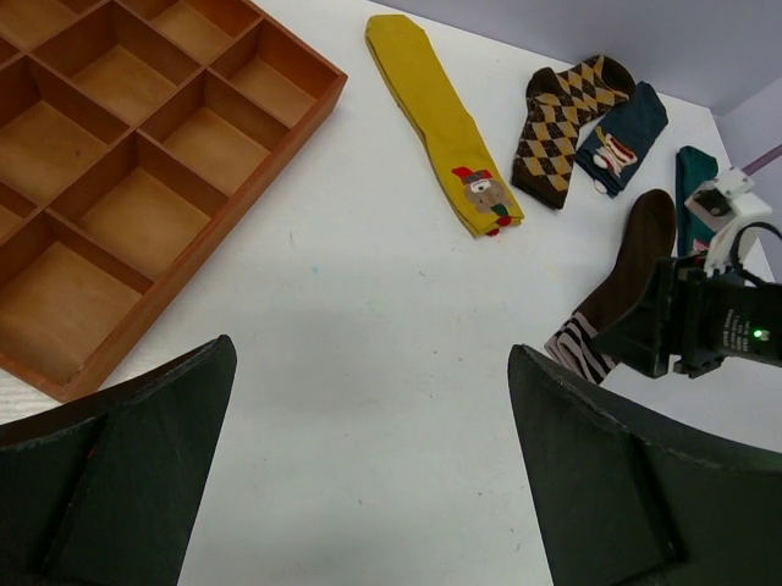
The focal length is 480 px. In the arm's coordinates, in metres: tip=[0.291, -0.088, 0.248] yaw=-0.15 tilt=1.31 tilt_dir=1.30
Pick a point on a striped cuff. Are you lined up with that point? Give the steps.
Striped cuff: pixel (568, 347)
Spot straight below the gripper: (249, 436)
Error right in the image ≈ 0.302 m
Error up in the image ≈ 0.105 m
Image right, in the arm's axes = (cos(yaw), sin(yaw)) = (cos(-0.15), sin(-0.15)) = (0.989, -0.149)
Image up, in the arm's axes = (-sin(yaw), cos(yaw)) = (0.149, 0.989)
Move = error right × image right + error up × image up = 0.302 × (0.989, -0.149) + 0.105 × (0.149, 0.989) = (0.314, 0.059) m
New position = tip + move = (0.291, -0.088) + (0.314, 0.059) = (0.605, -0.029) m
Length of the move = √(0.314² + 0.059²) = 0.319 m
Lined up (within 0.02 m)? 0.319 ≥ 0.02, so no
